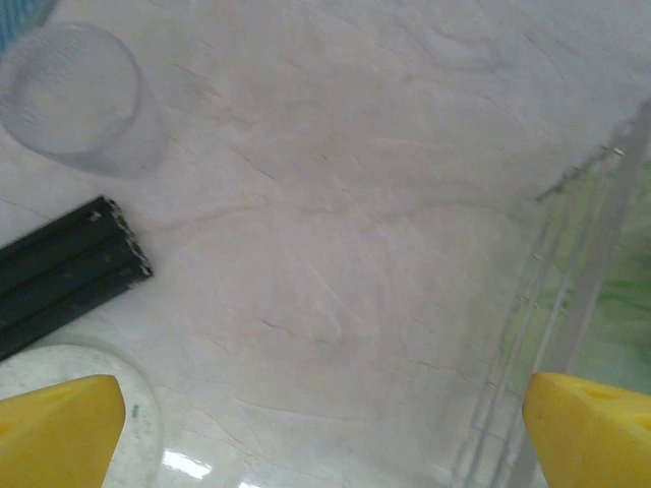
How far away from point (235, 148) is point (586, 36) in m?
0.289

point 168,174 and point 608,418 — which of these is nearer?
point 608,418

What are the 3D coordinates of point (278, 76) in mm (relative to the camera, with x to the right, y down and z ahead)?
(-30, -124, 292)

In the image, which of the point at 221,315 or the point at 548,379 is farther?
the point at 221,315

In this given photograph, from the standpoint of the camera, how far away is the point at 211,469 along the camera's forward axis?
10.10 inches

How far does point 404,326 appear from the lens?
27.6 centimetres

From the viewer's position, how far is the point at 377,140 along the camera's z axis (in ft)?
0.954

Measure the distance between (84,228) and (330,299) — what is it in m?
0.164

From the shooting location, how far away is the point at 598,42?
0.312 m

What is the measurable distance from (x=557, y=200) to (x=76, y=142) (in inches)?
13.38

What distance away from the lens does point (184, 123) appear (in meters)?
0.283

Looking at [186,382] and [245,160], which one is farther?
[245,160]

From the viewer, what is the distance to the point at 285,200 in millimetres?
281

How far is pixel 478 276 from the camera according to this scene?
0.930 feet

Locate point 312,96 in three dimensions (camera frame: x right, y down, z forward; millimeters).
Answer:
(-5, -109, 292)

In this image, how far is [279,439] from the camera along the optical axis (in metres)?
0.261

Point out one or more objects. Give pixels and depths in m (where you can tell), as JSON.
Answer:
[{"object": "clear cup", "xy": [75, 98]}, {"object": "table", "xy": [335, 203], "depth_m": 0.283}]
